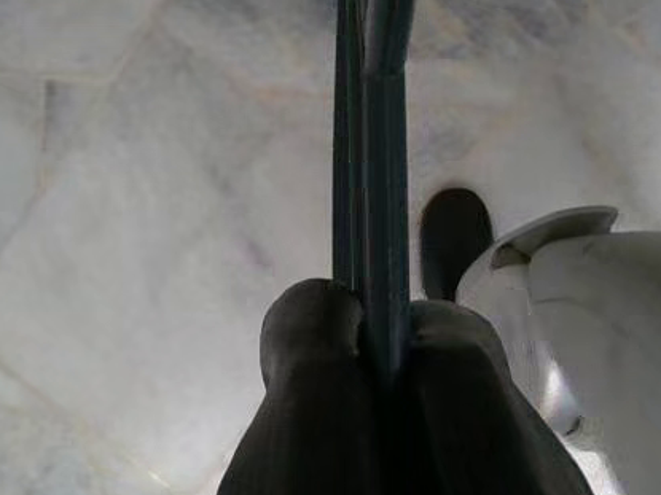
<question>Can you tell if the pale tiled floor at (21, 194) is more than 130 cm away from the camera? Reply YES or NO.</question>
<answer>NO</answer>
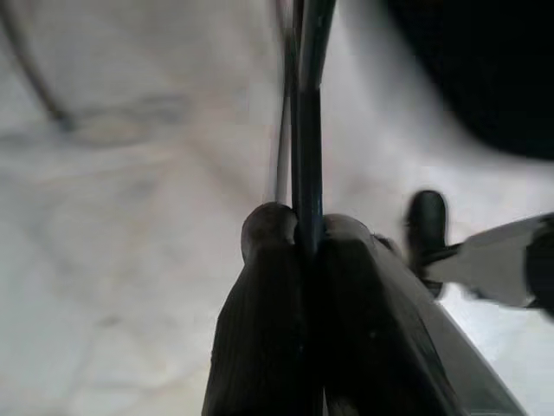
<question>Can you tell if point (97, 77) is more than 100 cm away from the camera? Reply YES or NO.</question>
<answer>NO</answer>
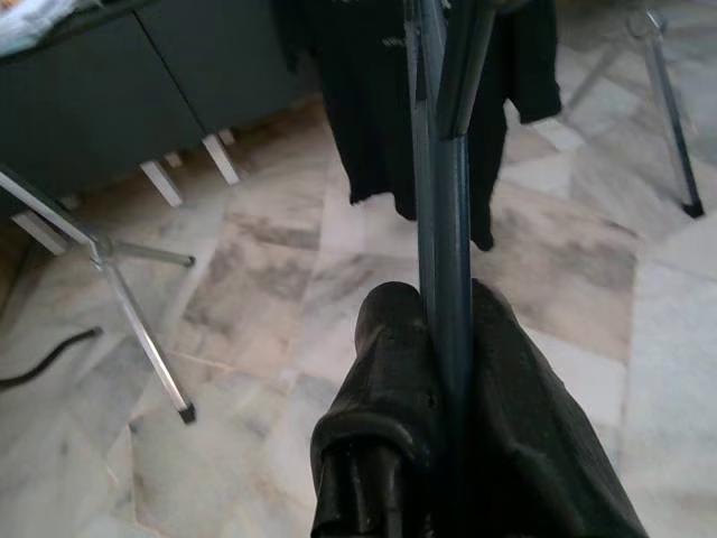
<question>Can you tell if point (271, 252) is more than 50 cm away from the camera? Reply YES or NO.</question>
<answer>YES</answer>
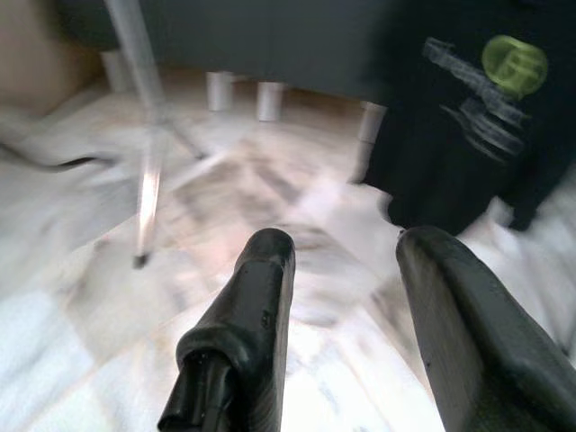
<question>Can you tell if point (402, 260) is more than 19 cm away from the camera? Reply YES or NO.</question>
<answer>NO</answer>
